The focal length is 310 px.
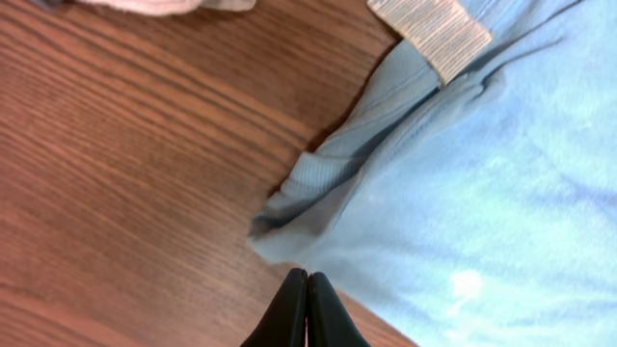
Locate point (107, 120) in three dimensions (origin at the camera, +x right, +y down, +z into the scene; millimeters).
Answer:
(-100, -27, 155)

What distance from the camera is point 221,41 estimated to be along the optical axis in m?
0.142

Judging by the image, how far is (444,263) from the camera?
0.150 meters

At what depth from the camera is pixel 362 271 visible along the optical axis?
15.6cm

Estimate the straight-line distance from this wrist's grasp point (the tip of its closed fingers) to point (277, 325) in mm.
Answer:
34

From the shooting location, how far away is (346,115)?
143 mm

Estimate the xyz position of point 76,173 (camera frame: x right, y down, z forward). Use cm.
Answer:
(-12.2, 0.0, 16.2)

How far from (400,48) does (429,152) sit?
0.149 ft

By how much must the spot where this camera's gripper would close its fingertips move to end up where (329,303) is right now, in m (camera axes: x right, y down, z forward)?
(0.006, -0.005, -0.024)

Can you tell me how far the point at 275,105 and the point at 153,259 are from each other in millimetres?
107

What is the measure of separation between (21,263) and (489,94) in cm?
25.7

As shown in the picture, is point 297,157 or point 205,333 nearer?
point 297,157

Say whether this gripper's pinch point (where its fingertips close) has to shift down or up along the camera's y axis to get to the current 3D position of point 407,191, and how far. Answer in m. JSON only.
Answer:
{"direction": "up", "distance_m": 0.026}

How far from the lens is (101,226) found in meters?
0.168

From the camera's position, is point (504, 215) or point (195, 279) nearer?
point (504, 215)

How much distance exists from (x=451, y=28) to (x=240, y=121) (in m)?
0.100

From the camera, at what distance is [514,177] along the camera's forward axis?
0.449 feet

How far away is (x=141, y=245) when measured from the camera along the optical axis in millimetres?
168

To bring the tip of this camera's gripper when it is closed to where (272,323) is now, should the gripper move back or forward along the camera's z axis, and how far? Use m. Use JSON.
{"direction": "back", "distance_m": 0.033}

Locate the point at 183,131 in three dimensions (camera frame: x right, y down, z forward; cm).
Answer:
(-6.1, -2.1, 15.2)

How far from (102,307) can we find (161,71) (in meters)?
0.139

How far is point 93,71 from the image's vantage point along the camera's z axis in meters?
0.150

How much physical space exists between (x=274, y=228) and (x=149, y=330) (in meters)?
0.104

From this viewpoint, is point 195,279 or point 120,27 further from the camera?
point 195,279

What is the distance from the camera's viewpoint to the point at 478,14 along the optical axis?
0.127 meters
